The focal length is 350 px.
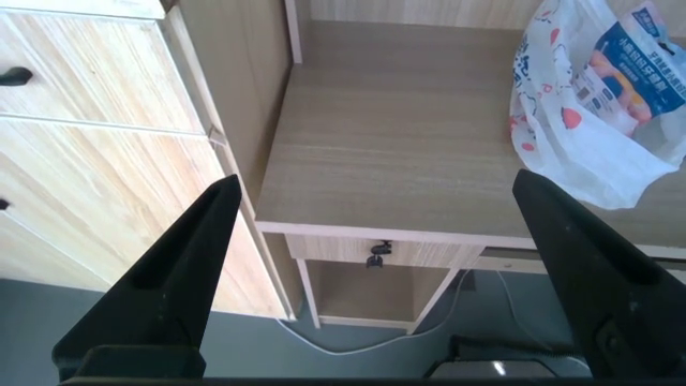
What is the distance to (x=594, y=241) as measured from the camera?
92mm

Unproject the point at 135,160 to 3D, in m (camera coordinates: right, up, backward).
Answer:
(-0.241, 0.050, -0.428)

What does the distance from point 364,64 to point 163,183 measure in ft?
1.23

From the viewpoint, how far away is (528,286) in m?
1.10

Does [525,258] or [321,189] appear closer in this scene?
[321,189]

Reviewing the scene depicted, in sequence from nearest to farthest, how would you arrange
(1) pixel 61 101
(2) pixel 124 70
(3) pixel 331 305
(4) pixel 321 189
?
(2) pixel 124 70 < (1) pixel 61 101 < (4) pixel 321 189 < (3) pixel 331 305

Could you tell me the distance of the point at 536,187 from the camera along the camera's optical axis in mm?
115

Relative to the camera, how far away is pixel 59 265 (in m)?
0.85

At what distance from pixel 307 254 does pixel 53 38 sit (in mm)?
379

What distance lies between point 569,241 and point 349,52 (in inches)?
23.73

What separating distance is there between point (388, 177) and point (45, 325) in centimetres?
115.2

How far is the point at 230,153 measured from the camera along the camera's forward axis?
42.1 centimetres

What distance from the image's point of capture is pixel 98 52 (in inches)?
11.85

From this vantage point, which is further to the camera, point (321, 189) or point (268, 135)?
point (268, 135)

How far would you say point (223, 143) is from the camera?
0.40m

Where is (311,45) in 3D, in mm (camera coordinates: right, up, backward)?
(-47, 281, -641)

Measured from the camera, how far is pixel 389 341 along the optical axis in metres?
1.01

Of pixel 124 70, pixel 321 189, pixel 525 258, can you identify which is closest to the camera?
pixel 124 70

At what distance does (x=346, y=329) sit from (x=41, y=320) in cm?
89.7

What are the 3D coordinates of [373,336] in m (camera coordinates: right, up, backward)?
(0.102, -0.384, -1.025)

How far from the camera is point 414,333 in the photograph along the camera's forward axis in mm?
1026

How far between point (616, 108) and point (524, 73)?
0.428ft

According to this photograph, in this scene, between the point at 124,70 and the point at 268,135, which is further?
the point at 268,135
